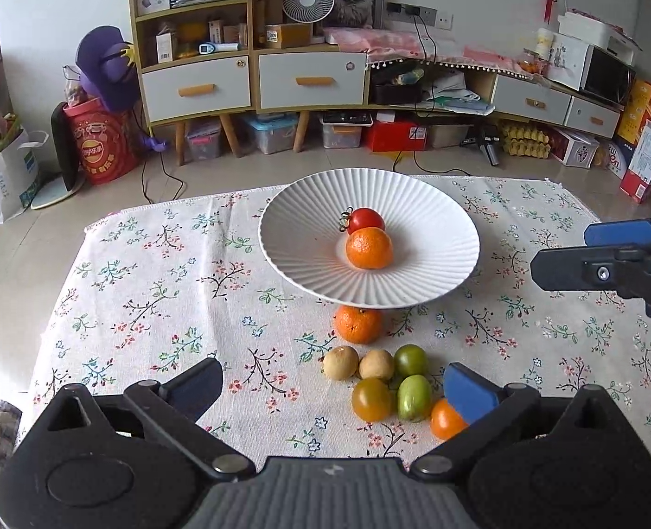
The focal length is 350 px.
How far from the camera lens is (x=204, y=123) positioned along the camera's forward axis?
1137mm

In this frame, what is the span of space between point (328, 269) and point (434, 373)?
0.131 metres

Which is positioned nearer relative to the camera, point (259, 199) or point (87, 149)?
point (259, 199)

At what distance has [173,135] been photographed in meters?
1.125

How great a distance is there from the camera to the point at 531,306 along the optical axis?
1.003 feet

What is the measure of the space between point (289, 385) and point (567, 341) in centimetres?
26.9

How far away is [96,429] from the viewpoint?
0.198 feet

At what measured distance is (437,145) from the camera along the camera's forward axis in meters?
1.331

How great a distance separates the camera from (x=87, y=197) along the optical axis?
1.058 m

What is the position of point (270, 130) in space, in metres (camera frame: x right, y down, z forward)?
(-0.202, -0.486, 1.181)

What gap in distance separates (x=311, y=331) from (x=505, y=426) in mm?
226

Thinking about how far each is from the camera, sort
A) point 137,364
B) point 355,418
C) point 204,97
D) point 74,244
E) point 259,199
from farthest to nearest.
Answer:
point 204,97 > point 74,244 > point 259,199 > point 137,364 > point 355,418

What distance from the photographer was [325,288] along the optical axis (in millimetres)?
272

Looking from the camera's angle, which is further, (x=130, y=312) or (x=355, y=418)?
(x=130, y=312)

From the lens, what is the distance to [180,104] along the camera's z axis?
0.998 m

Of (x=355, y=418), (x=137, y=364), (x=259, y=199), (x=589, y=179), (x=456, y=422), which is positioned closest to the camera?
(x=456, y=422)

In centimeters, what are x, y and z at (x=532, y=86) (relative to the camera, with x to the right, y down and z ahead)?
(86.1, -76.9, 112.7)

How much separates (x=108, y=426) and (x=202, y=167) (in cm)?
124.4

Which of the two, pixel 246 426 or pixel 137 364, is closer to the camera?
pixel 246 426

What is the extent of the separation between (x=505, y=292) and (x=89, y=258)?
47.3 centimetres

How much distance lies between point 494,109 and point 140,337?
1422 millimetres

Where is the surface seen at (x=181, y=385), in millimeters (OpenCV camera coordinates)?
(-49, 41, 105)

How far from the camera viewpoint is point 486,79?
1.135 metres
